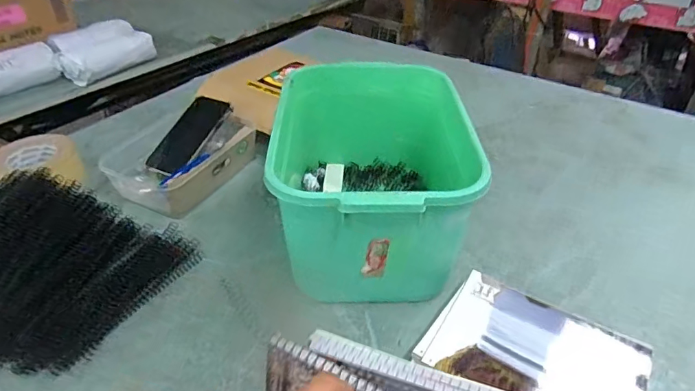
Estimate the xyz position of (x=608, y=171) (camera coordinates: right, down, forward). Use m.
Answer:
(0.466, -0.042, 0.816)

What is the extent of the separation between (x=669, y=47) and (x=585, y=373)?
2361mm

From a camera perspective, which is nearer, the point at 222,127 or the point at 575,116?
the point at 222,127

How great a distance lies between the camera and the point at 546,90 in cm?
111.8

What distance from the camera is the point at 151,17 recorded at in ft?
6.366

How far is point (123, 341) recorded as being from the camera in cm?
52.6

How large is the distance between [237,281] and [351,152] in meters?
0.311

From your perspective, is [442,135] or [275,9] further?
[275,9]

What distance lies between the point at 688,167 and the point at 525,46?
134.3cm

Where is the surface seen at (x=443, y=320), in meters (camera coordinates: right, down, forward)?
(0.107, 0.139, 0.512)

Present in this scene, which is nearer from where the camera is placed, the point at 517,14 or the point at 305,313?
the point at 305,313

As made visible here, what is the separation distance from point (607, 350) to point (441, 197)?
0.790 ft

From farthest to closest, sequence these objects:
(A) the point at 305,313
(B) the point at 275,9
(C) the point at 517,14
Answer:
(B) the point at 275,9, (C) the point at 517,14, (A) the point at 305,313

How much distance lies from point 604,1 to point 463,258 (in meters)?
1.759

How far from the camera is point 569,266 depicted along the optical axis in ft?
2.040

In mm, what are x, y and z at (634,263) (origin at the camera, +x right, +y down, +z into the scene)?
(388, 92, 619)

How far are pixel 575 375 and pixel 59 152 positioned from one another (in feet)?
2.713

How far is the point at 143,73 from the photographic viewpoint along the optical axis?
153.6 cm

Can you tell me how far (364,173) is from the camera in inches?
31.26

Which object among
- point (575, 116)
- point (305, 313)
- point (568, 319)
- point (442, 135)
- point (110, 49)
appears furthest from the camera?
point (110, 49)

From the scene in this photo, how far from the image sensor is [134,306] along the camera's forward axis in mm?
561

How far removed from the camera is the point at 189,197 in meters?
0.707

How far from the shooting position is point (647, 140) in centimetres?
90.3
